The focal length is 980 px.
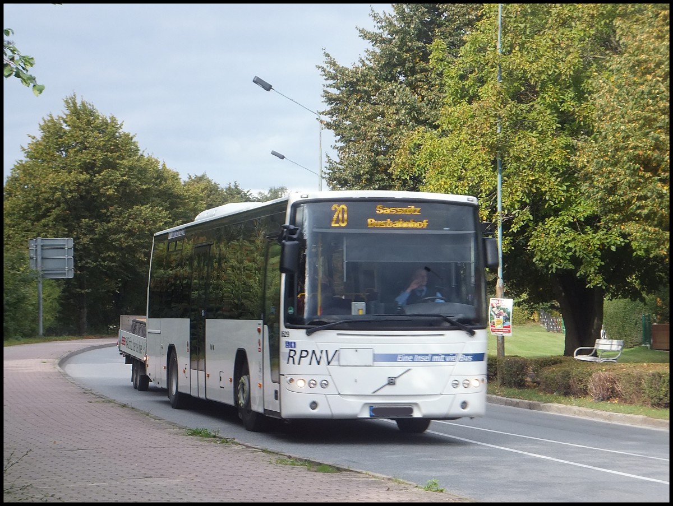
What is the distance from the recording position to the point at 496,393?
22.1 metres

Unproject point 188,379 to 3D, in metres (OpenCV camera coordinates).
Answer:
(-2.65, 2.27, 17.56)

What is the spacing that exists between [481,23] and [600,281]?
7269 millimetres

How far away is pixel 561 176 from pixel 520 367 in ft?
17.8

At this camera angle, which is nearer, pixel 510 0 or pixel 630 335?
pixel 510 0

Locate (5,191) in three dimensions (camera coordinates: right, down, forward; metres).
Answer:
(-19.81, -3.66, 58.59)

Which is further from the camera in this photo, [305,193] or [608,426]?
[608,426]

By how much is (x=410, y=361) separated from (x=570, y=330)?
761 inches

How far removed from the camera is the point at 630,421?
1648 cm

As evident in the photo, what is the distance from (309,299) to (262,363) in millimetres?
1586

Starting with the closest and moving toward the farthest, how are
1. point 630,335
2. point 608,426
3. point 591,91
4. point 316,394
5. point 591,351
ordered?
point 316,394, point 608,426, point 591,91, point 591,351, point 630,335

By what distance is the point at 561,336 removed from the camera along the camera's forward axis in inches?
2800

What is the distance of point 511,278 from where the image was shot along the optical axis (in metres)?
30.9

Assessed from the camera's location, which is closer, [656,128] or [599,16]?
[599,16]

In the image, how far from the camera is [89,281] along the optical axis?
63844 millimetres

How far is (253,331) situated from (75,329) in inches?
2170

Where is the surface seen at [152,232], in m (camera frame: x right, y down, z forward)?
(-11.97, -1.32, 63.72)

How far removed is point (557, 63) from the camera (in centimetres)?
2116

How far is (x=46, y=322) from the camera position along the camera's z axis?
54.2 metres

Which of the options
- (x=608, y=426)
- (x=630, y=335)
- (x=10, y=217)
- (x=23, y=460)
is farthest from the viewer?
(x=10, y=217)

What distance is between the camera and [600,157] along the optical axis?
19.9 metres

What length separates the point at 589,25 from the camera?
1786 cm

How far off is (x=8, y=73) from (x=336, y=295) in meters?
5.27
